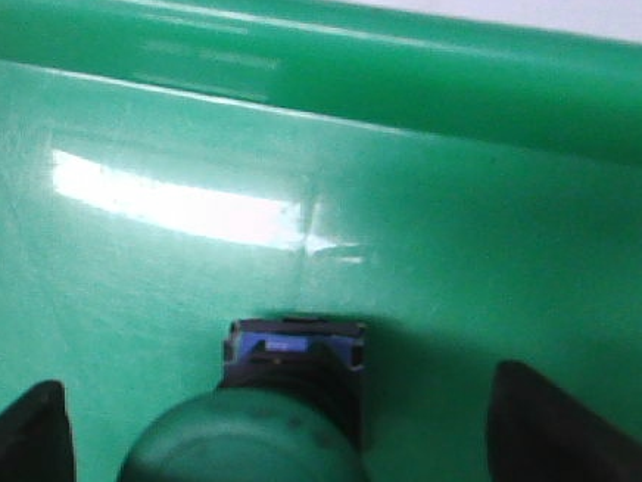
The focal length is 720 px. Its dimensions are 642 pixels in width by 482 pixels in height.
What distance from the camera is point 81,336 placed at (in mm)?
183

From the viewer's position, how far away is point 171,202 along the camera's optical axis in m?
0.18

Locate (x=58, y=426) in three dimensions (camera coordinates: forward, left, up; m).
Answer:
(0.103, 0.038, -0.027)

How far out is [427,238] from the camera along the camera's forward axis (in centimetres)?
17.5

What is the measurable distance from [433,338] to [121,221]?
8.2 cm

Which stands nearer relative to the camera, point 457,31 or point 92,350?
point 457,31

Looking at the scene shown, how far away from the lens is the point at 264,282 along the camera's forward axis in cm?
17.8

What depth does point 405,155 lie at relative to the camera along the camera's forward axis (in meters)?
0.17

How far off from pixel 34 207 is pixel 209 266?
0.05 m

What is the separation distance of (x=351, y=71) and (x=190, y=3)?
0.120 ft

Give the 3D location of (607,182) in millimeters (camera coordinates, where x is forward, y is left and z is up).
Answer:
(171, -65, 13)

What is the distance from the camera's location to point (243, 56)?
155mm

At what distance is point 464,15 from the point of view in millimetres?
171

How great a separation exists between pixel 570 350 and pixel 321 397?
77 mm

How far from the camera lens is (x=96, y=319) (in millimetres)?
182

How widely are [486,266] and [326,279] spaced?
1.49 inches

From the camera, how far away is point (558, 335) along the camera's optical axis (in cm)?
17.4

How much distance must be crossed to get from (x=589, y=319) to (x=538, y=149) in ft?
0.13

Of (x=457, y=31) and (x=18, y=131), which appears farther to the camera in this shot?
(x=18, y=131)

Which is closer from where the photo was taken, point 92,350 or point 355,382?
point 355,382

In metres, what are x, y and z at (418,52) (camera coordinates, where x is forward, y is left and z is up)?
(0.148, -0.020, 0.038)
